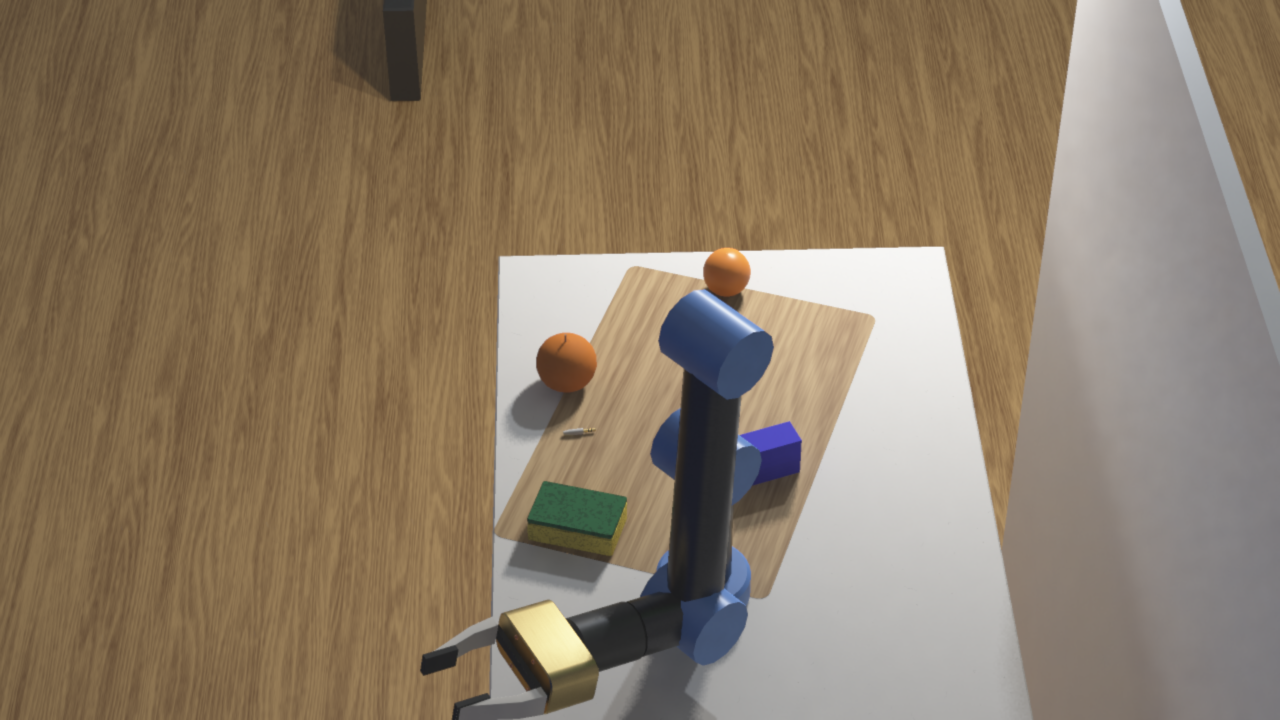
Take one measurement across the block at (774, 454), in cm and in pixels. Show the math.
True size ≈ 5.8 cm
Edge pixels: (767, 427), (780, 477)
Size in the image = √((780 − 767)² + (477 − 427)²) = 52 px
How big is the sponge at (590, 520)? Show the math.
True size ≈ 10.0 cm
Edge pixels: (531, 508), (623, 527)
Size in the image = √((623 − 531)² + (527 − 508)²) = 94 px
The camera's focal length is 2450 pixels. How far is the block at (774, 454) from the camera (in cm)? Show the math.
Distance = focal length × true size ÷ size in the image = 2450 × 5.8 ÷ 52 = 273.3 cm
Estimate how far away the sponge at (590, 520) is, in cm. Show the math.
Distance = focal length × true size ÷ size in the image = 2450 × 10.0 ÷ 94 = 260.6 cm
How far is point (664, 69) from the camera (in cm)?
472.0
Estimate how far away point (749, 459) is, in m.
2.38
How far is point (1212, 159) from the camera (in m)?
2.16
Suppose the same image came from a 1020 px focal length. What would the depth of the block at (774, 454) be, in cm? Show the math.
Distance = focal length × true size ÷ size in the image = 1020 × 5.8 ÷ 52 = 113.8 cm
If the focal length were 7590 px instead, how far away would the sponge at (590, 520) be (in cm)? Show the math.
Distance = focal length × true size ÷ size in the image = 7590 × 10.0 ÷ 94 = 807.4 cm
